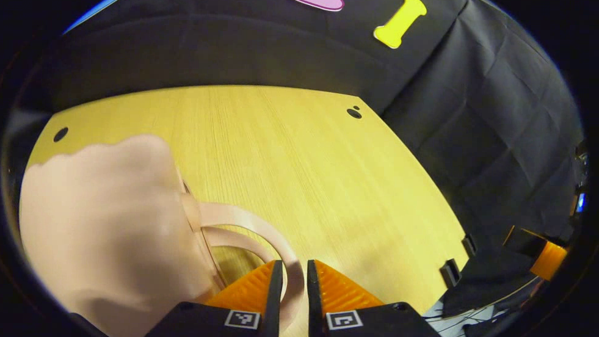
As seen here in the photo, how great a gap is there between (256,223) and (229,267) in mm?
120

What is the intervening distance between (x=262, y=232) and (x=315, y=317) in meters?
0.100

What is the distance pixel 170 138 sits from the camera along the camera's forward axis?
1.047 feet

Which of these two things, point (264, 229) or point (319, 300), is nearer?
point (319, 300)

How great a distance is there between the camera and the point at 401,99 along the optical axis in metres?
0.830

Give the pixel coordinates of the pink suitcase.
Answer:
(107, 232)

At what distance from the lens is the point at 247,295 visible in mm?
88

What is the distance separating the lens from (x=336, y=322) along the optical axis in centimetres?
5.9

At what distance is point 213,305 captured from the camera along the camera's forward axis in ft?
0.234

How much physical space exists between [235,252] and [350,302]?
19.5cm

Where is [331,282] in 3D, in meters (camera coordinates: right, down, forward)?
(0.020, 0.082, 0.105)

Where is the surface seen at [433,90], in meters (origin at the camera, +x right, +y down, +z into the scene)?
(0.631, -0.431, 0.706)

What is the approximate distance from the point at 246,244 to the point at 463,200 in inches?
47.90

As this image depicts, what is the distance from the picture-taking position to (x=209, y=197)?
280 mm

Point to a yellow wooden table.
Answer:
[301,153]

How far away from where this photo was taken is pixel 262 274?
0.382 ft

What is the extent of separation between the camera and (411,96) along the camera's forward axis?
2.591 feet
